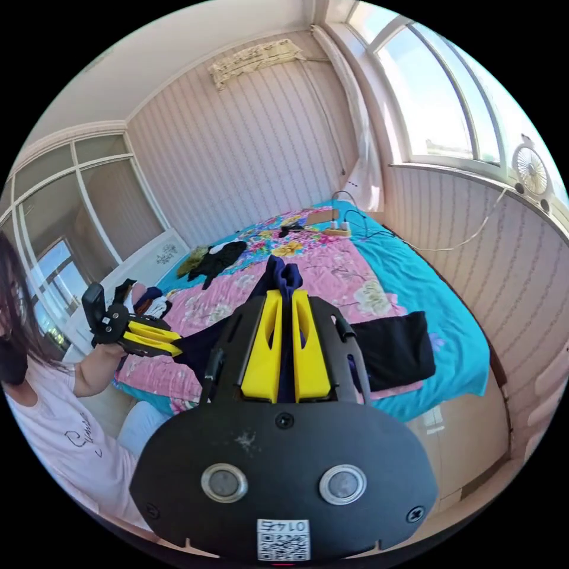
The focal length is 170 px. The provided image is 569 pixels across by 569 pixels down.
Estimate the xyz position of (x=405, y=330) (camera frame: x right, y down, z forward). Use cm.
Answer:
(29.8, 9.9, 34.1)

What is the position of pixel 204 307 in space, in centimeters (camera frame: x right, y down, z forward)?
(-48.6, 10.4, 91.8)

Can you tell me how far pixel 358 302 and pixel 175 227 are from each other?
2685mm

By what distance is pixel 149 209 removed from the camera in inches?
70.13

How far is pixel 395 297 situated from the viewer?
507 millimetres

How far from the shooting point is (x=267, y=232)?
5.120 ft

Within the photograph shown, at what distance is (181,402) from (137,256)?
1.883m

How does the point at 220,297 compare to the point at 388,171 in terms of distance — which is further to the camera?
the point at 388,171

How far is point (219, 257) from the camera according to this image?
1.363 m

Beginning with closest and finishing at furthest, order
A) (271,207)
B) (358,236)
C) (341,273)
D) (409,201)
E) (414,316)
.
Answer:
(414,316) → (341,273) → (358,236) → (409,201) → (271,207)

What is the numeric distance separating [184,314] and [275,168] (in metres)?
1.771

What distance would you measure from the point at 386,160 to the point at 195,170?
219.2 centimetres

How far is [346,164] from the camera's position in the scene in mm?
1492

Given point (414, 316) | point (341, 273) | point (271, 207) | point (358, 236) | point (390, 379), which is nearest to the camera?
point (390, 379)

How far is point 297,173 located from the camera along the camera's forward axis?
1629mm

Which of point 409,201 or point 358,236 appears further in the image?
point 409,201

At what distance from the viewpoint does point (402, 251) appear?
65.5 centimetres

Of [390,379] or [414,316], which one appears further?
[414,316]

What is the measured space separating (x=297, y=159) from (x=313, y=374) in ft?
6.889

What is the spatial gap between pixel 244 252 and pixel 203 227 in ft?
4.079

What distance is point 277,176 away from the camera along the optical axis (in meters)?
1.671

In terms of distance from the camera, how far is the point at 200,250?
5.525 ft

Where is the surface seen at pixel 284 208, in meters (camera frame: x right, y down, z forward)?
(-0.011, -1.019, 1.919)
